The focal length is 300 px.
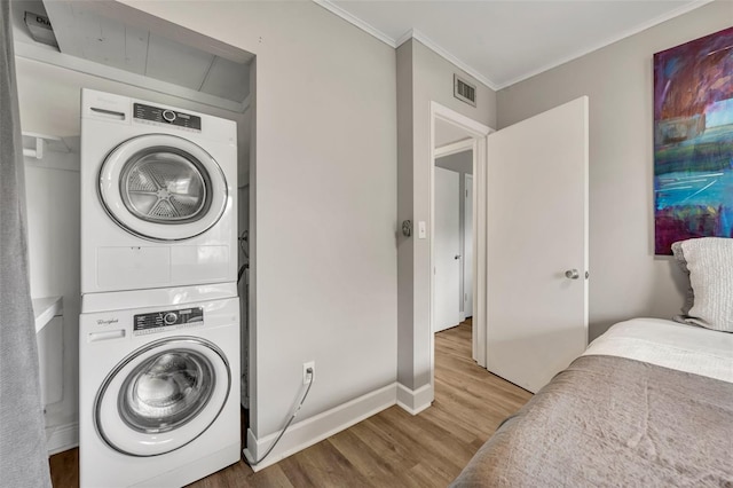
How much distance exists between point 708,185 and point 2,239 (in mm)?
2934

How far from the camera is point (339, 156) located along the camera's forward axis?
1.81 metres

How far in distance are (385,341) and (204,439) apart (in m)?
1.12

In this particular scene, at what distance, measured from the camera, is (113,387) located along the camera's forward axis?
1202mm

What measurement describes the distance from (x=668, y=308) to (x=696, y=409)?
1395 mm

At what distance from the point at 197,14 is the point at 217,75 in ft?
2.10

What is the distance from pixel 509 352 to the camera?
2369 mm

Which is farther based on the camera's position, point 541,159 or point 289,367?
point 541,159

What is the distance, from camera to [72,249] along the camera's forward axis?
164 cm

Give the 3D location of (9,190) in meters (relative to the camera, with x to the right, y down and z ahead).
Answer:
(-0.85, -0.13, 0.71)

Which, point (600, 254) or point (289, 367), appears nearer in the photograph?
point (289, 367)

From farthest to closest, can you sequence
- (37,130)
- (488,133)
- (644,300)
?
(488,133)
(644,300)
(37,130)

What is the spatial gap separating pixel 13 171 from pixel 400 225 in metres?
1.73

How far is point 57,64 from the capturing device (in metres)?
1.66

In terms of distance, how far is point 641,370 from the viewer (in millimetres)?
995

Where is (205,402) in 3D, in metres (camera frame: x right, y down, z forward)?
(-0.75, 0.74, 1.39)

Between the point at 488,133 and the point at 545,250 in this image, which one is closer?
the point at 545,250

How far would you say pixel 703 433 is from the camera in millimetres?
687

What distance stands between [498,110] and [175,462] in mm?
3277

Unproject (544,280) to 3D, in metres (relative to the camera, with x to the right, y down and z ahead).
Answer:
(1.27, 0.26, 2.13)

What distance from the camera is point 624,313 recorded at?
1.98 meters

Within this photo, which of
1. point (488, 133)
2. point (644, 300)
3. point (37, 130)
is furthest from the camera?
point (488, 133)

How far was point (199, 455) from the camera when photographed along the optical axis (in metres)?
1.39
